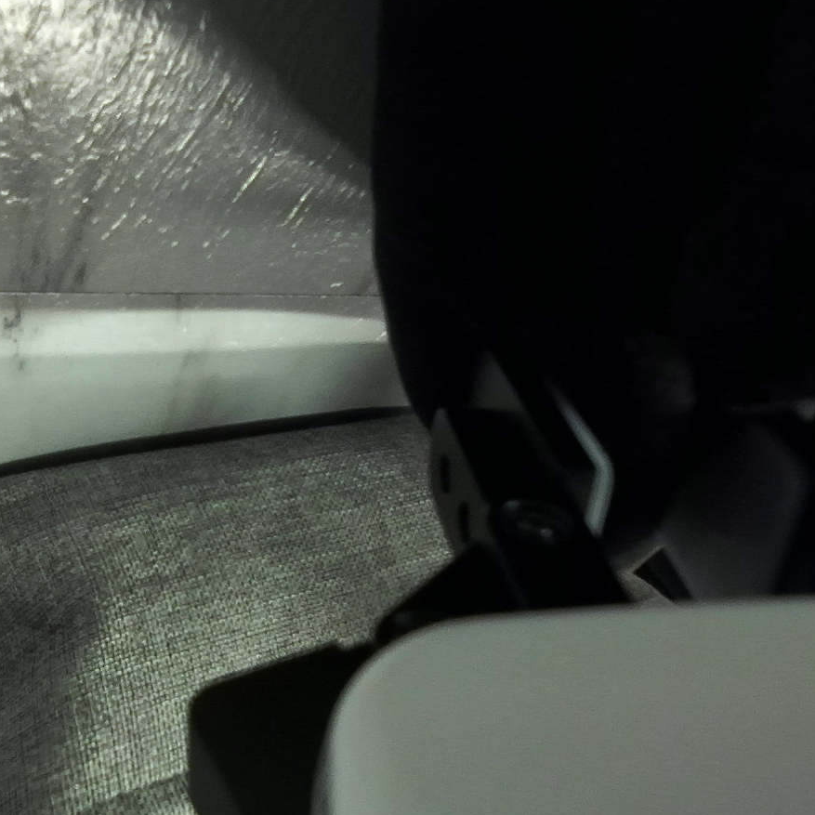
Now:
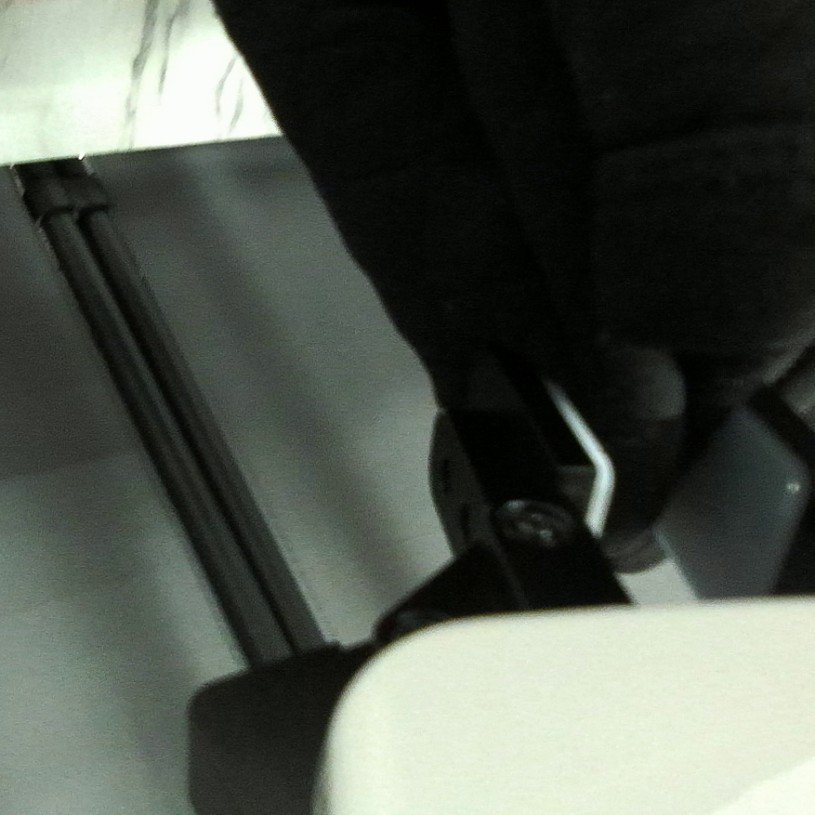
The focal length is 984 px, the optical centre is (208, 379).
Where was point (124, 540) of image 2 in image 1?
out of view
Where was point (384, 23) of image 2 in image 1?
moved
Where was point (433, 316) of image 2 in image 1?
moved
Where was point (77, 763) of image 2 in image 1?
out of view
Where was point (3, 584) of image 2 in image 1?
out of view
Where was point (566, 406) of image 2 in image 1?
on the gripper
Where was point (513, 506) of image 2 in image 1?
on the gripper
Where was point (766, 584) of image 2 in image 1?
on the gripper
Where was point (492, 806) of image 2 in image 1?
on the gripper
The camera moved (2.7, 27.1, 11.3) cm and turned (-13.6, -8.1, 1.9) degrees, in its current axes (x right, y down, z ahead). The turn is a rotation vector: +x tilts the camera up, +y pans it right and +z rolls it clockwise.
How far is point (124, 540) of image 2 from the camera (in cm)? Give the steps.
Match in image 1: out of view, so can't triangulate
Estimated depth ≈ 50.6 cm
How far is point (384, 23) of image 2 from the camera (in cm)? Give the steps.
Match in image 1: it moved, so can't triangulate
Estimated depth ≈ 14.2 cm
